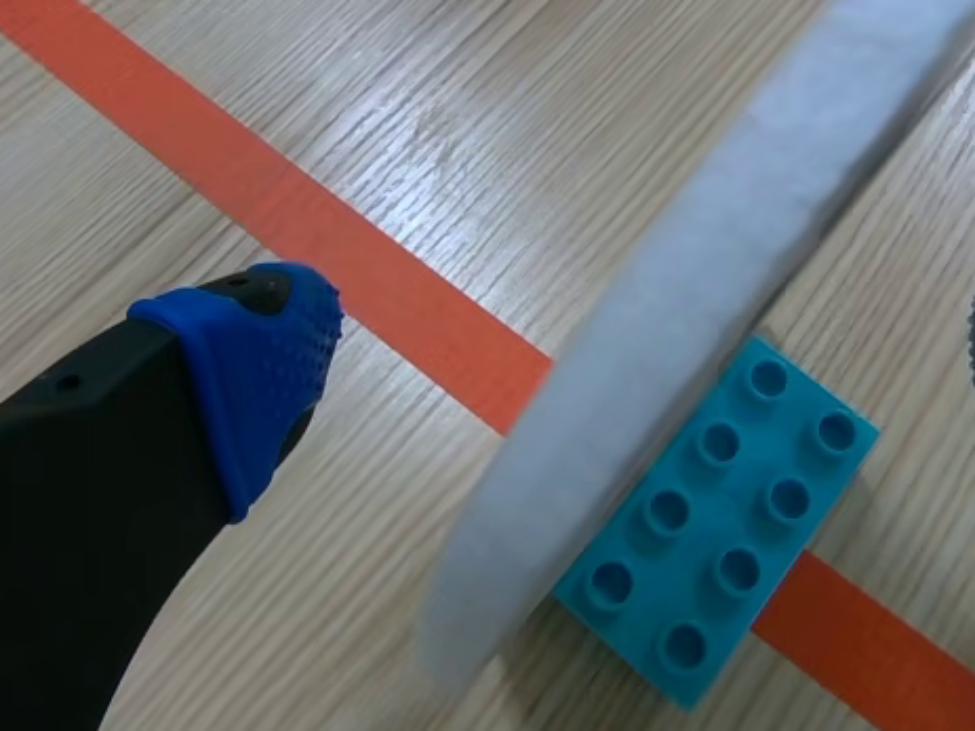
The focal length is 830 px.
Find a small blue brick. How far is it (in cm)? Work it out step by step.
Location: (674, 580)
Edge pixels: (619, 653), (824, 390)
Apparent span = √((824 - 619)² + (653 - 390)²) = 333 px
Real span ≈ 6.1 cm
Depth = focal length · real span / apparent span = 830 · 6.1 / 333 = 15.2 cm
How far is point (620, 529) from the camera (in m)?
0.148
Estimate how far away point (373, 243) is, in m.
0.195
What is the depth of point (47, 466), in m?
0.069
